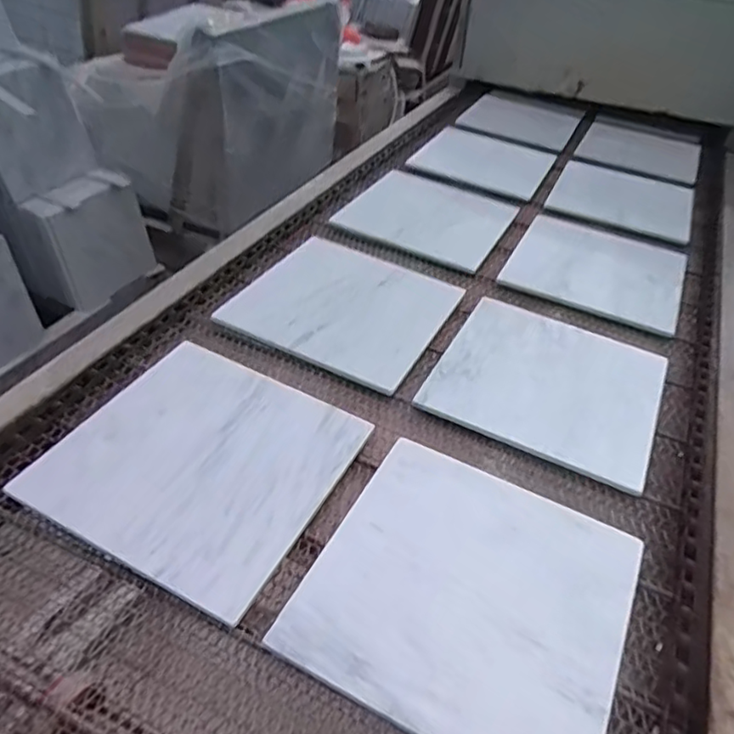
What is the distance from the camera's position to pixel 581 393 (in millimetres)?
865

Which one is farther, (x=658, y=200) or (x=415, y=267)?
(x=658, y=200)

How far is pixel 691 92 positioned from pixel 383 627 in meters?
1.710

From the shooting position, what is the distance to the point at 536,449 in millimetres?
786

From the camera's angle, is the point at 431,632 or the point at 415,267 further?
the point at 415,267

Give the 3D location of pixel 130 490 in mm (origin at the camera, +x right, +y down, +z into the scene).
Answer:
(-259, 135, 679)

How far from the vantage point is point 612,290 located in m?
1.092

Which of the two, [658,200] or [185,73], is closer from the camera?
[658,200]

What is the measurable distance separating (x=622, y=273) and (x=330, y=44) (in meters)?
1.515

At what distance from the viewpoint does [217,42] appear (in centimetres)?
165.2

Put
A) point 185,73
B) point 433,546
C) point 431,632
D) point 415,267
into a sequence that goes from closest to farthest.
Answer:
point 431,632 → point 433,546 → point 415,267 → point 185,73

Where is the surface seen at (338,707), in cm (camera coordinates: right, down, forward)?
(-2.5, 29.8, 54.4)

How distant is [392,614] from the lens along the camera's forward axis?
23.67 inches

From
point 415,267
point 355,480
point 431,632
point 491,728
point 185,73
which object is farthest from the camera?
point 185,73

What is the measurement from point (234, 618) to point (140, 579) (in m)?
0.105

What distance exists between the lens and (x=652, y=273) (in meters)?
1.140

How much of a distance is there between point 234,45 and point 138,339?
112.6 cm

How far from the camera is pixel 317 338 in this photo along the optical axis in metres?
0.912

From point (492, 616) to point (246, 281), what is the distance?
640 millimetres

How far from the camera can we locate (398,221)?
3.969ft

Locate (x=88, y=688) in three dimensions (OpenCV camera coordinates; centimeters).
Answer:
(-24.3, 28.1, 54.2)

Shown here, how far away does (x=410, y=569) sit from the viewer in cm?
63.9

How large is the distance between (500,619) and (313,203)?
87.9 centimetres
